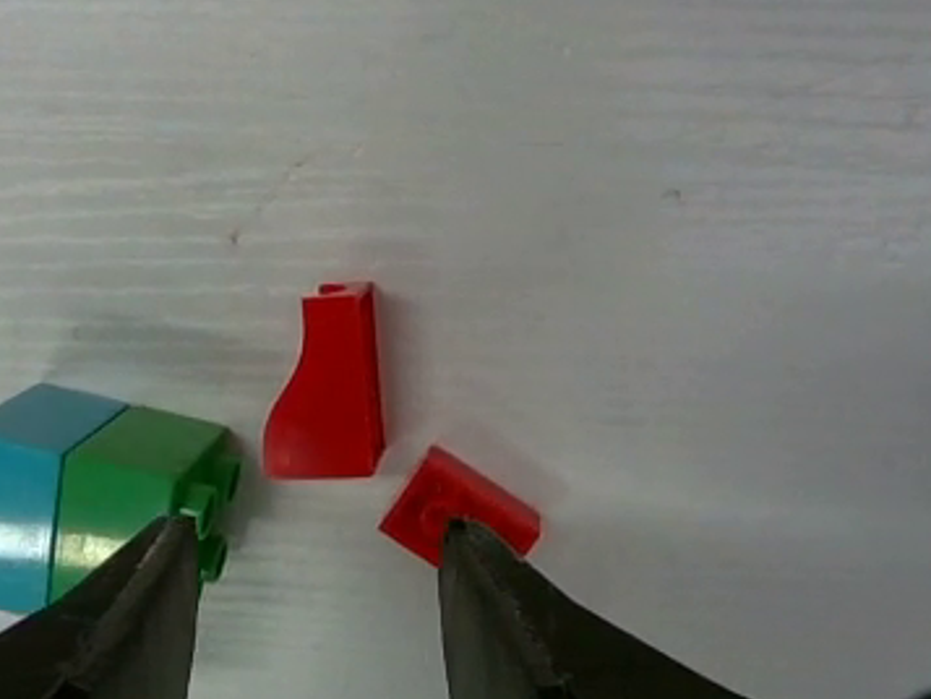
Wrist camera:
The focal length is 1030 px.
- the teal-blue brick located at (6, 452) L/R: left
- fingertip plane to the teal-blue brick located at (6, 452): 0.02 meters
